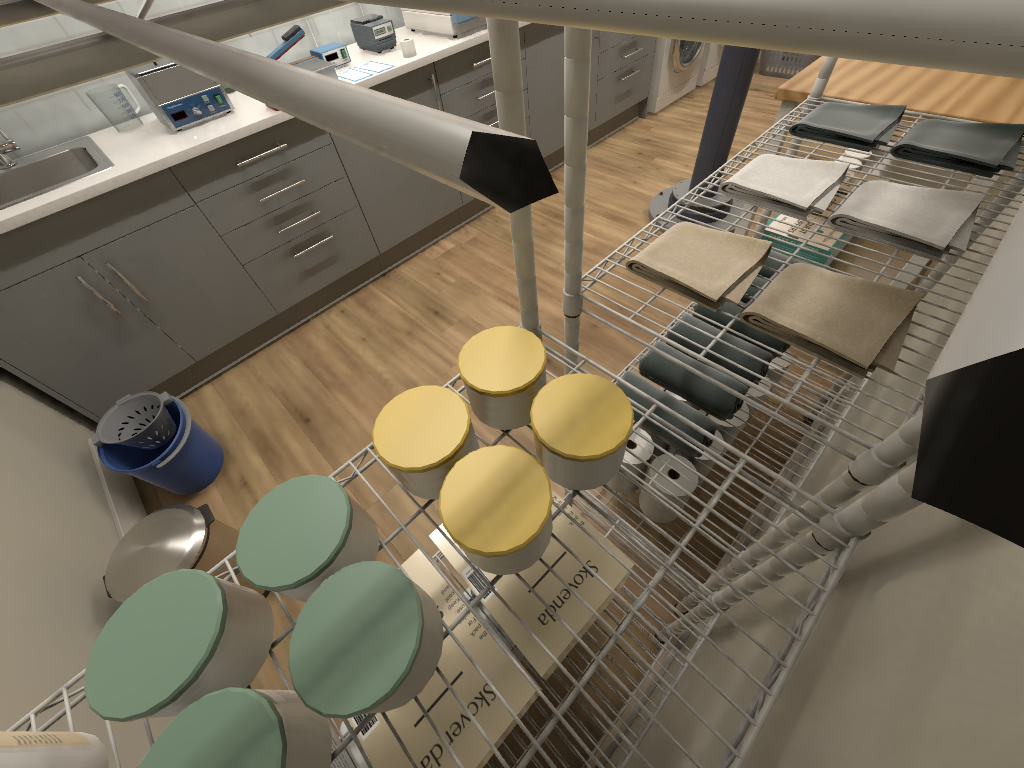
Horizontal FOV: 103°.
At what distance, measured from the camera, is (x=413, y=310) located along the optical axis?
209.8 cm

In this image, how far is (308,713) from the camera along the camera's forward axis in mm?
310

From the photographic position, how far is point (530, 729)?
1049mm

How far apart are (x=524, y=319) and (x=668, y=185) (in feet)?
8.30

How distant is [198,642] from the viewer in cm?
30.2

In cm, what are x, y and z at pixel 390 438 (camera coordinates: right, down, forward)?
(-11.8, 5.3, 39.4)

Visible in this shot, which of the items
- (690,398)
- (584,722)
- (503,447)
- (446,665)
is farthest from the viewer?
(584,722)

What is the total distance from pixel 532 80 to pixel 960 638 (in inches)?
108.86

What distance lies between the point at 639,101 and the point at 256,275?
2942 mm

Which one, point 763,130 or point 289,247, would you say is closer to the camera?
point 289,247

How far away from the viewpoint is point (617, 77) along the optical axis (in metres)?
2.75

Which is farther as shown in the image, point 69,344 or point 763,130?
point 763,130

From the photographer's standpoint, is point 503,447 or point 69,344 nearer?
point 503,447

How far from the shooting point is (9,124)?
4.766ft

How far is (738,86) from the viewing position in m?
1.79

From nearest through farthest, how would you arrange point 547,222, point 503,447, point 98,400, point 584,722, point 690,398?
point 503,447
point 690,398
point 584,722
point 98,400
point 547,222

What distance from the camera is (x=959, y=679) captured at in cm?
21.4

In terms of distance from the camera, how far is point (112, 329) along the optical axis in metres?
1.53

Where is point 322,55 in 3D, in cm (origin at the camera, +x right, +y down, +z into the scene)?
(-81.0, -140.4, 173.2)

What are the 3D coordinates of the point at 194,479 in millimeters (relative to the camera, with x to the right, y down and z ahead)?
(-1193, 359, 1523)

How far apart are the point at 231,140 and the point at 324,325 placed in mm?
860

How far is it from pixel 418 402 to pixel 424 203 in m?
2.08

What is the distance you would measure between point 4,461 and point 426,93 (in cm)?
203.7
